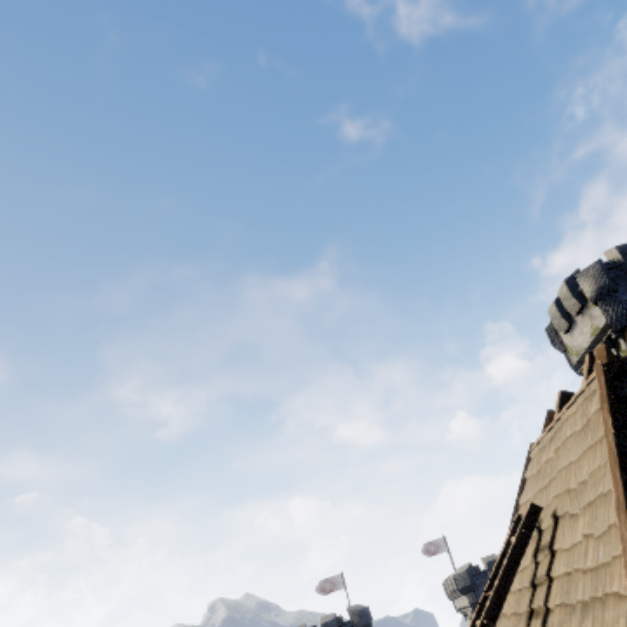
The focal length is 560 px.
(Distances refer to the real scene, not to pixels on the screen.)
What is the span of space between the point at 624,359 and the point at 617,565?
2.38 metres

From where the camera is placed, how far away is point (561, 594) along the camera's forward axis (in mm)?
4895

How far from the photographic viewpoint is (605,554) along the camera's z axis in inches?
159

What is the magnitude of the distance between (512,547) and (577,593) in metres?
1.31

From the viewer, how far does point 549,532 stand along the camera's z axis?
5.92 m

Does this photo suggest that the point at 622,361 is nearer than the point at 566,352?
Yes

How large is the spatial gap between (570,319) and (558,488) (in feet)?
90.6

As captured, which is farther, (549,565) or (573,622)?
(549,565)

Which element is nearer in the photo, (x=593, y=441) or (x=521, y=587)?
(x=593, y=441)

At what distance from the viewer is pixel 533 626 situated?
18.2ft

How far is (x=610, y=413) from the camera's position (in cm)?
479

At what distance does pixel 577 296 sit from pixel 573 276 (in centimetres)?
141

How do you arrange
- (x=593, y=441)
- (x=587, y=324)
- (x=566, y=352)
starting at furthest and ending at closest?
(x=566, y=352) > (x=587, y=324) > (x=593, y=441)

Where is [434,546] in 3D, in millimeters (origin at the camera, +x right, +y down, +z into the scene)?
(12833, 24500, 56514)

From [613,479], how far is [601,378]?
4.53 feet

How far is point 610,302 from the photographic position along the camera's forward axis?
1053 inches

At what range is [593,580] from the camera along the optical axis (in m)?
4.20

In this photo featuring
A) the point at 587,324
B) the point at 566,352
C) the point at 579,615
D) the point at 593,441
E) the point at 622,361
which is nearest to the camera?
the point at 579,615

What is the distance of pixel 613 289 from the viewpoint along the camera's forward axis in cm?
2663

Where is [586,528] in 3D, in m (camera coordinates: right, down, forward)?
(2.45, 1.95, 4.63)

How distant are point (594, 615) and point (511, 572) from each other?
68.8 inches

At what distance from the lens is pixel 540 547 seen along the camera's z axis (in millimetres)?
6075

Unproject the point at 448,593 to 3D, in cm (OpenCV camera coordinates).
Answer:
(1360, 2805, 5355)
